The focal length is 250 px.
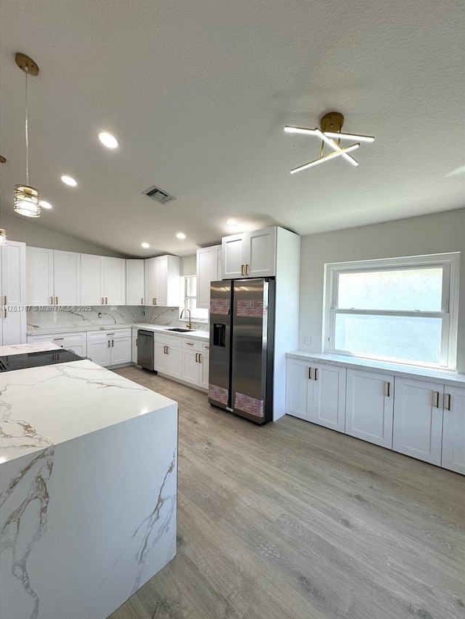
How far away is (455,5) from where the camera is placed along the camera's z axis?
1.04 meters

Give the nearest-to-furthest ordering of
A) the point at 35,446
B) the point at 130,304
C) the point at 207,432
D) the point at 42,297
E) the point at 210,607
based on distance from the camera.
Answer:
1. the point at 35,446
2. the point at 210,607
3. the point at 207,432
4. the point at 42,297
5. the point at 130,304

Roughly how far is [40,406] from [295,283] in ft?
9.57

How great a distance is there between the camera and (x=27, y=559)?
3.07 feet

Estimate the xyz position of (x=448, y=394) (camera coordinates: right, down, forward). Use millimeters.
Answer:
(1893, 746, 2214)

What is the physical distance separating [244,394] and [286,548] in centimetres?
168

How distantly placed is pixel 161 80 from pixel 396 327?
305 centimetres

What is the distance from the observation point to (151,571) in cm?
134

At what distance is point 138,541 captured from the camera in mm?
1262

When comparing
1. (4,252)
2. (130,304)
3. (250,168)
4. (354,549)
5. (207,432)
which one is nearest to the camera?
(354,549)

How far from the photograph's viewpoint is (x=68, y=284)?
15.4 ft

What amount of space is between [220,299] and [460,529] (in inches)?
113

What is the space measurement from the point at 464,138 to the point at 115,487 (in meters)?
2.85

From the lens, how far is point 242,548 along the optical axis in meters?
1.51

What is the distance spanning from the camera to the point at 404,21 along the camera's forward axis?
1117 mm

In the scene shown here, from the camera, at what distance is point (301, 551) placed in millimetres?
1507

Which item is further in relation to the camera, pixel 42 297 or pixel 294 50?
pixel 42 297

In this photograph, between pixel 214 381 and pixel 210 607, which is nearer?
pixel 210 607

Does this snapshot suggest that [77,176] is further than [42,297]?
No

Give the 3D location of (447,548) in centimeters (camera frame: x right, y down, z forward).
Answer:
(131, 145, 154)

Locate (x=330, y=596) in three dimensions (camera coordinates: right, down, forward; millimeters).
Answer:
(497, 1449, 1276)

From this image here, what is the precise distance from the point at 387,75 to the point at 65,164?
2944 mm

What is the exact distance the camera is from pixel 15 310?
3629mm
